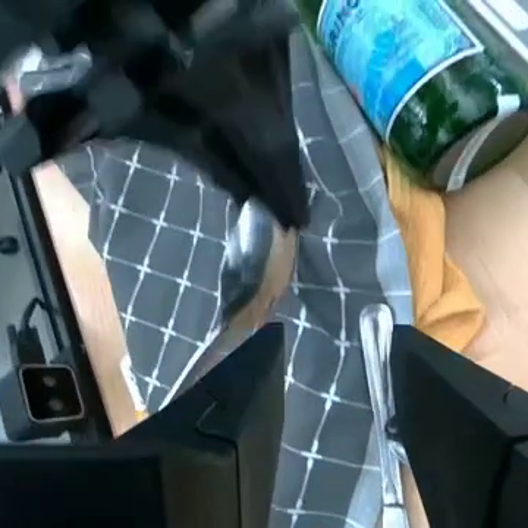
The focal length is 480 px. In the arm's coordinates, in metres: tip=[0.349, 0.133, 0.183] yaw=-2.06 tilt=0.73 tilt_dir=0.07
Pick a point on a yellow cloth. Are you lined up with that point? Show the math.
Yellow cloth: pixel (446, 299)
Spot straight below the gripper: (457, 365)
Gap right in the picture ≈ -0.002 m
Gap up in the picture ≈ 0.036 m
Picture right, in the arm's axes = (cos(yaw), sin(yaw)) = (cos(-2.06), sin(-2.06)) = (-0.470, -0.883)
Picture up, in the arm's axes = (-sin(yaw), cos(yaw)) = (0.883, -0.470)
Move = gap right × picture right + gap up × picture up = -0.002 × (-0.470, -0.883) + 0.036 × (0.883, -0.470) = (0.033, -0.015) m
New position = tip + move = (0.349, 0.133) + (0.033, -0.015) = (0.382, 0.118) m
Length of the move = √(0.033² + (-0.015)²) = 0.036 m
Lined up (within 0.02 m)? 0.036 ≥ 0.02, so no
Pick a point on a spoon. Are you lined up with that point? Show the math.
Spoon: pixel (376, 360)
Spot straight below the gripper: (457, 365)
Gap right in the picture ≈ -0.043 m
Gap up in the picture ≈ 0.003 m
Picture right, in the arm's axes = (cos(yaw), sin(yaw)) = (cos(-2.06), sin(-2.06)) = (-0.470, -0.883)
Picture up, in the arm's axes = (-sin(yaw), cos(yaw)) = (0.883, -0.470)
Move = gap right × picture right + gap up × picture up = -0.043 × (-0.470, -0.883) + 0.003 × (0.883, -0.470) = (0.023, 0.037) m
New position = tip + move = (0.349, 0.133) + (0.023, 0.037) = (0.372, 0.170) m
Length of the move = √(0.023² + 0.037²) = 0.044 m
Lined up (within 0.02 m)? 0.044 ≥ 0.02, so no
